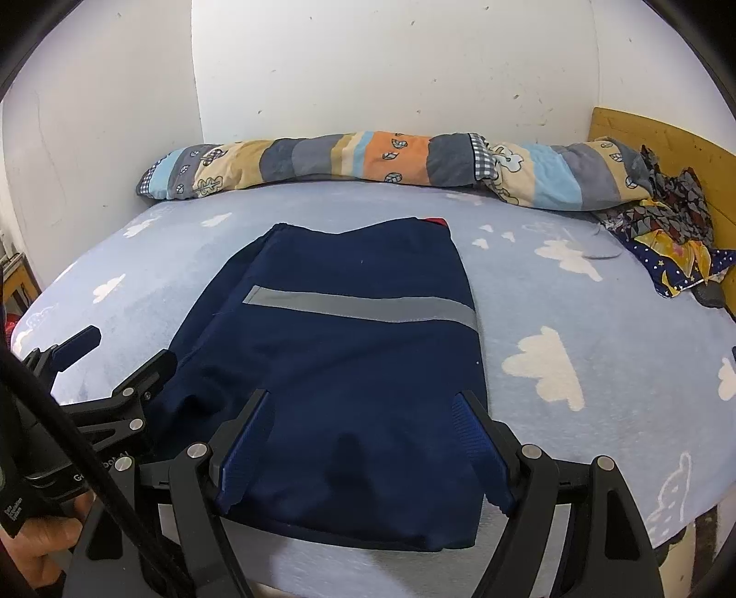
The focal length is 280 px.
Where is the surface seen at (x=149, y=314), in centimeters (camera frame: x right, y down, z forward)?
(-29.9, -0.5, 31.2)

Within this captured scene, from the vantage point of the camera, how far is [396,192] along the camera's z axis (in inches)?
24.79

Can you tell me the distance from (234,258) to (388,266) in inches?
7.02

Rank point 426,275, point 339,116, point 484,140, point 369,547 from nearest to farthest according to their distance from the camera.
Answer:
point 369,547
point 426,275
point 484,140
point 339,116

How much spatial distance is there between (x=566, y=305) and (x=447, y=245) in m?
0.174

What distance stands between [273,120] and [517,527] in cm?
144.8

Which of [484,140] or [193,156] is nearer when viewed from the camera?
[484,140]

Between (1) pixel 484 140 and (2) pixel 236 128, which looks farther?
(2) pixel 236 128

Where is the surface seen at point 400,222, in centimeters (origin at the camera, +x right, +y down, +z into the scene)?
(4.2, -11.2, 31.7)

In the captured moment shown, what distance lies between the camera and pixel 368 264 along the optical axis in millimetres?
272

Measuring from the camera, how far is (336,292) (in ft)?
0.814

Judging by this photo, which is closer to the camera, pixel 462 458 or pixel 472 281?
pixel 462 458

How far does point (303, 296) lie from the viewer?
0.246 metres

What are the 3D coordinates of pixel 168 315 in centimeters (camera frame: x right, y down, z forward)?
(-25.6, -0.3, 30.8)

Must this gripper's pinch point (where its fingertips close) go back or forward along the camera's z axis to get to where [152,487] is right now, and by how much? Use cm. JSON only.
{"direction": "back", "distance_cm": 7.5}

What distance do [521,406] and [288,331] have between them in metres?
0.201

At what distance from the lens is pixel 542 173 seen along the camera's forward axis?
21.39 inches

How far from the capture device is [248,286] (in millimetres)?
253

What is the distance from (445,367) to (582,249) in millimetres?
450

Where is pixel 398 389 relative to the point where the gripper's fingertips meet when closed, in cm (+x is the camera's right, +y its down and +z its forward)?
(2.1, 1.1, 5.5)

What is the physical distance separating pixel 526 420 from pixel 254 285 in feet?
0.877

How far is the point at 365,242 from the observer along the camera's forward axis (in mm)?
297

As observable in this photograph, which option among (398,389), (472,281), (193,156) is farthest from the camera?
(193,156)

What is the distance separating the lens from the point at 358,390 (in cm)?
18.6

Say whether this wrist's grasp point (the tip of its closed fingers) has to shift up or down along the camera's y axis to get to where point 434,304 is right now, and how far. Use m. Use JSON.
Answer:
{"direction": "up", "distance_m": 0.048}

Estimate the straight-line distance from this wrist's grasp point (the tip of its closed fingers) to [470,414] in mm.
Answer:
51

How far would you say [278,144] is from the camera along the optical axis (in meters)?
0.700
